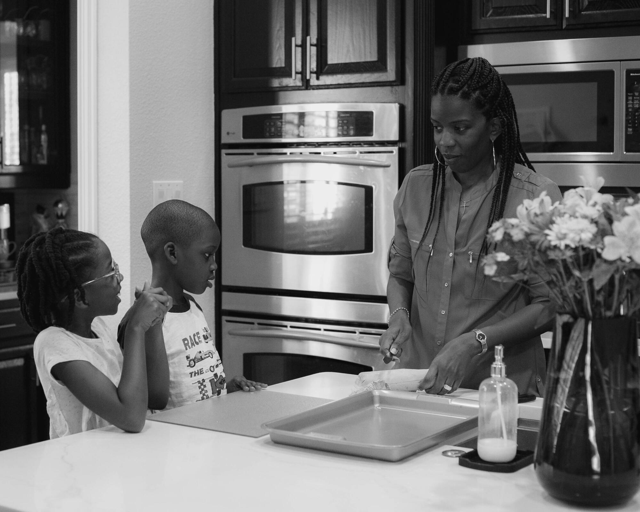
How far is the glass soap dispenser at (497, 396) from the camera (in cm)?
118.8
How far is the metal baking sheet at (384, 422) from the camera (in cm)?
139.9
